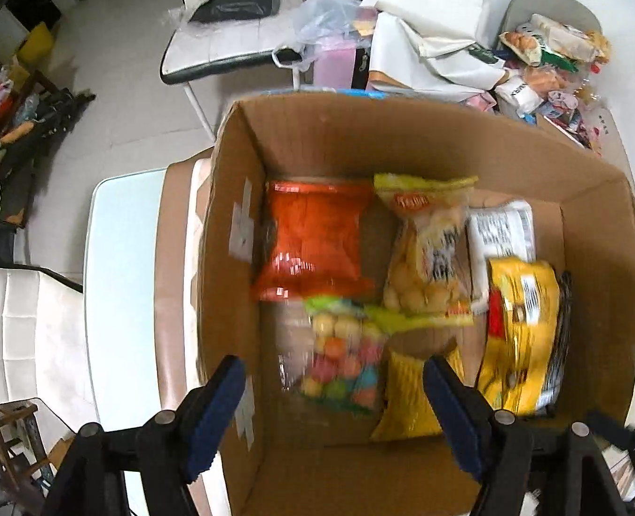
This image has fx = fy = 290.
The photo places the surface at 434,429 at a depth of 176 millimetres.
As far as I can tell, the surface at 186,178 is 245 millimetres from the camera.
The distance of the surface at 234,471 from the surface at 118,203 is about 266 millimetres.
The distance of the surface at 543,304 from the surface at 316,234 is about 187 millimetres.
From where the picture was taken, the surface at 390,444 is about 204 millimetres away.
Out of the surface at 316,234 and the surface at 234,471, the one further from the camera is the surface at 316,234.
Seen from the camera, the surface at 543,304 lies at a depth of 177 millimetres.
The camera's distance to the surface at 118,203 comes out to 244 millimetres.
